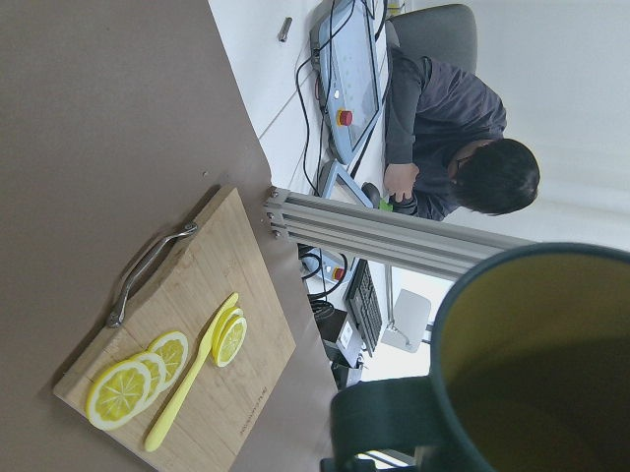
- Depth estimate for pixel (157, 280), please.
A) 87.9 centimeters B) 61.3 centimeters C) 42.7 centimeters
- C
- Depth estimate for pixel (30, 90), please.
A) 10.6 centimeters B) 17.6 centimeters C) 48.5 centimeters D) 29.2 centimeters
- D
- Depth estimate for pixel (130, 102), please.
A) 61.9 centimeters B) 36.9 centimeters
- B
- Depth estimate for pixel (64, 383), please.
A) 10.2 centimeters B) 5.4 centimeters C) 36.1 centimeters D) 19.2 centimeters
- C
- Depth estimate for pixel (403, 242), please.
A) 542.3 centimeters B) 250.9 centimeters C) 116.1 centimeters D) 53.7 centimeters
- D
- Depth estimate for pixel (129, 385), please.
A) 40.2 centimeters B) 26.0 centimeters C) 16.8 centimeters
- A
